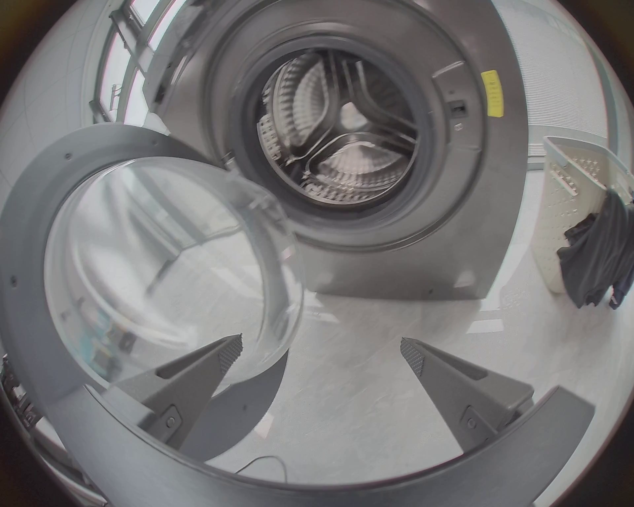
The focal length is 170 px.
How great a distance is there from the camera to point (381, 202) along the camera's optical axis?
302mm

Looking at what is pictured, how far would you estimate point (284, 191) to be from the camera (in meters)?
0.358

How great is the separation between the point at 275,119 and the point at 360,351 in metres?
0.759

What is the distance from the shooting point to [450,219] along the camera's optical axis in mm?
230

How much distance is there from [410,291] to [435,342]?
0.153 metres

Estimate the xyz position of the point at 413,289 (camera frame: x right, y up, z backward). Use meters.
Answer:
(0.254, -0.095, -0.410)

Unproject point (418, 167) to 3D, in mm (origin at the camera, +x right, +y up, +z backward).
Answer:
(138, 118, -198)

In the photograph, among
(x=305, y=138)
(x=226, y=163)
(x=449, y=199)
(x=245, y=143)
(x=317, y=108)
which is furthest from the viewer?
(x=305, y=138)

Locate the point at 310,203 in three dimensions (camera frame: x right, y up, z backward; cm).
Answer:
(-1.5, 11.6, -38.6)

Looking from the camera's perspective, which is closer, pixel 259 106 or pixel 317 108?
pixel 259 106

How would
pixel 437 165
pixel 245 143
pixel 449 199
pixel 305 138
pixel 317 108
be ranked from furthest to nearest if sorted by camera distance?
pixel 305 138 → pixel 317 108 → pixel 245 143 → pixel 449 199 → pixel 437 165

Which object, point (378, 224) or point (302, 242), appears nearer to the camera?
point (378, 224)

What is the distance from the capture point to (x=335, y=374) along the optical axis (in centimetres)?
42.7

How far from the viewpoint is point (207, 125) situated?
0.236 metres

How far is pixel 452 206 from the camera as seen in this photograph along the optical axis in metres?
0.215

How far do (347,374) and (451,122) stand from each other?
0.567 m

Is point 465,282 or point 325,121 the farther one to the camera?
point 325,121

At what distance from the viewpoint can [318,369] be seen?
0.458m

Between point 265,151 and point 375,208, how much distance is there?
258 millimetres

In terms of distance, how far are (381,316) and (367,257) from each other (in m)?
0.229

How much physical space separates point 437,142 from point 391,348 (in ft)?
1.541

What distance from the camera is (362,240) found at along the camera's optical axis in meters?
0.348

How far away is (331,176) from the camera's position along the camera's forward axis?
1.736 ft
